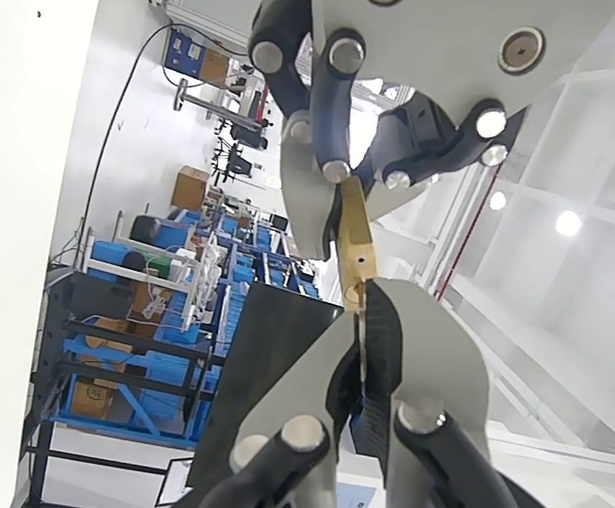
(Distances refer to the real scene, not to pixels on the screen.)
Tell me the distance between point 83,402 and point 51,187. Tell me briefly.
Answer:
The estimated distance from point 51,187 to point 83,402 is 275.1 cm.
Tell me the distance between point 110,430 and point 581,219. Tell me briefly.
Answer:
The estimated distance from point 581,219 to point 110,430 is 447.4 cm.
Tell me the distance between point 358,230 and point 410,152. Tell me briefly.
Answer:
The estimated distance from point 410,152 to point 358,230 is 3.0 cm.
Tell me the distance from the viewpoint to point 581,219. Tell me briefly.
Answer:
The camera's distance to point 581,219 comes out to 431.2 cm.
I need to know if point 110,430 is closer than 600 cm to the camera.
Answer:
Yes
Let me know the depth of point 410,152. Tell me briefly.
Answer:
Looking through the camera, point 410,152 is about 14.6 cm away.
